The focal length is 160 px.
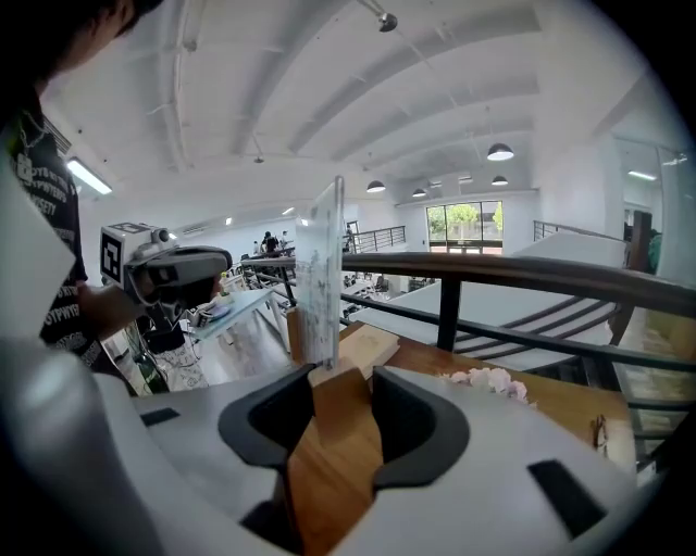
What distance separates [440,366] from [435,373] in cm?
3.1

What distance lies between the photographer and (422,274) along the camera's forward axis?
49.8cm

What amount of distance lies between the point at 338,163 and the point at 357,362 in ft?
18.634

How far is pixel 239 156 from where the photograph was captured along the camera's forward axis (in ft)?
9.481

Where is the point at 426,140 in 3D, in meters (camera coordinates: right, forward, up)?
(2.115, 3.371, 3.861)

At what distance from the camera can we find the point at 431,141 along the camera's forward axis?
339.3 cm

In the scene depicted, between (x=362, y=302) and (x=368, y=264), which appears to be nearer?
(x=368, y=264)

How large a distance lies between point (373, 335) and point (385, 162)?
5750 millimetres

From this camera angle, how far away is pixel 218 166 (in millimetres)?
2807

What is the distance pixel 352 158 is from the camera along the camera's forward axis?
4.250 metres

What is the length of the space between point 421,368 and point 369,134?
4.947 m

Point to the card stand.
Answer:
(322,273)

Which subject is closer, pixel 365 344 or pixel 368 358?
pixel 368 358

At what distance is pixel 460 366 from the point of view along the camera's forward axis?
37.8 centimetres

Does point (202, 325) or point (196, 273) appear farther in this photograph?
point (202, 325)

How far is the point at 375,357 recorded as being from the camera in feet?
1.430

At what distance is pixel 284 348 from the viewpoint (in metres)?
1.782

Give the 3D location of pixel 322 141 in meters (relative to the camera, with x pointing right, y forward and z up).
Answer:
(-0.667, 3.435, 3.641)
